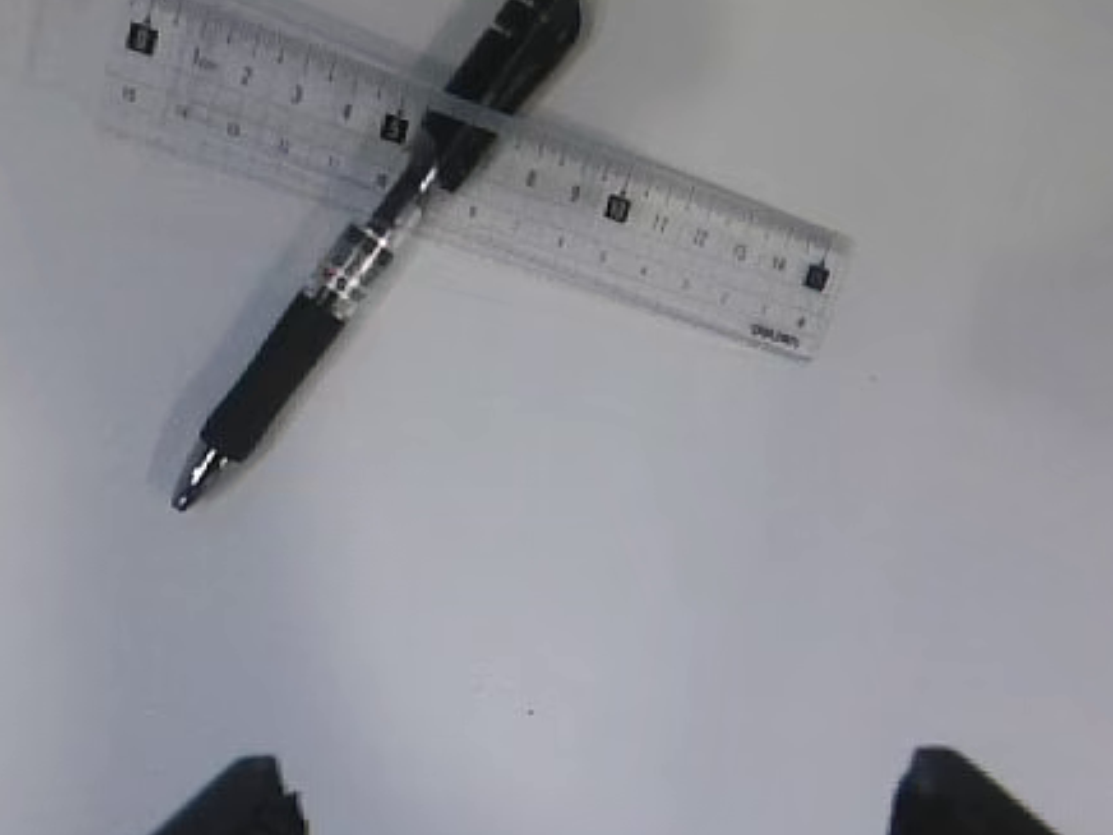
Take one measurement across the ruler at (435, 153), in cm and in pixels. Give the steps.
Real size ≈ 16.1 cm
Endpoints: (105, 44), (839, 288)
Size in pixels = √((839 − 105)² + (288 − 44)²) = 773 px
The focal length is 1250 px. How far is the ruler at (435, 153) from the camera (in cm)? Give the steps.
Distance = focal length × real size / size in pixels = 1250 × 16.1 / 773 = 26.0 cm
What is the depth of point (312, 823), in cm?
29.7
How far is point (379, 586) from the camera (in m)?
0.288
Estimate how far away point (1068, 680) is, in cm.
31.7
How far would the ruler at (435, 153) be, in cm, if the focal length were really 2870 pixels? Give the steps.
Distance = focal length × real size / size in pixels = 2870 × 16.1 / 773 = 59.8 cm
